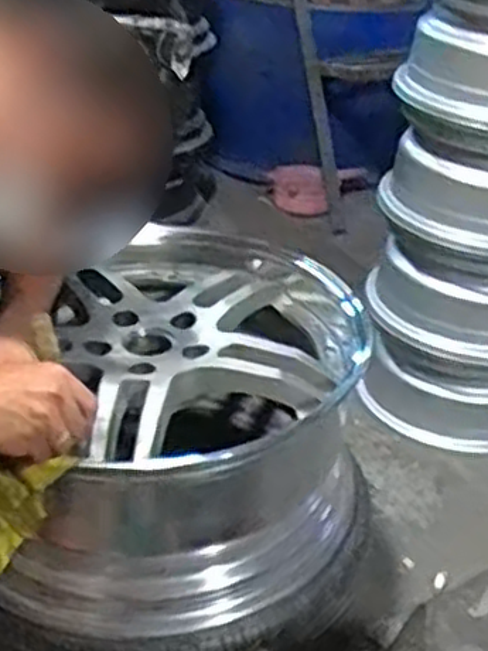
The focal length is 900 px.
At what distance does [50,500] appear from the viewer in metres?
0.88

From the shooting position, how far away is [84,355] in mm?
984

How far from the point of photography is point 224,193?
7.897 ft

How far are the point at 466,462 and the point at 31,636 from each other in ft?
2.44

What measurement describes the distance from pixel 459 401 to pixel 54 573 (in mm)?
767

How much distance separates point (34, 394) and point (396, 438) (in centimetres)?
82.4

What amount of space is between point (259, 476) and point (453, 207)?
0.66 metres

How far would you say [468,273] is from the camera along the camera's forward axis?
139.8cm

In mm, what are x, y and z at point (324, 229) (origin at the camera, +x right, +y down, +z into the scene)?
(196, -231, 2160)

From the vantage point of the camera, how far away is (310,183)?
2.18 metres

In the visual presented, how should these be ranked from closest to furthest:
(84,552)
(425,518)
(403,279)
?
(84,552) < (425,518) < (403,279)

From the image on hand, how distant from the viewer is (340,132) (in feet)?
7.09

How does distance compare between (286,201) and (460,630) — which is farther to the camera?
(286,201)

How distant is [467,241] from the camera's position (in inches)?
54.40

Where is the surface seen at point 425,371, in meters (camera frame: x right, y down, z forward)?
(0.296, 0.075, 1.456)

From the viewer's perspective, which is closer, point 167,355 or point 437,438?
point 167,355

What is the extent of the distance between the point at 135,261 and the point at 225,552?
0.41m

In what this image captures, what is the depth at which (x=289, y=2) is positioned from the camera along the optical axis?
2.22 metres

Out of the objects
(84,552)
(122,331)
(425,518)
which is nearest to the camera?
(84,552)

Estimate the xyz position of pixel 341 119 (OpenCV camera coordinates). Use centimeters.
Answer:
(23.4, -49.3, 213.4)

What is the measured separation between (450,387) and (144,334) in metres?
0.62

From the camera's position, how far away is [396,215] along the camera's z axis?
1.39 metres
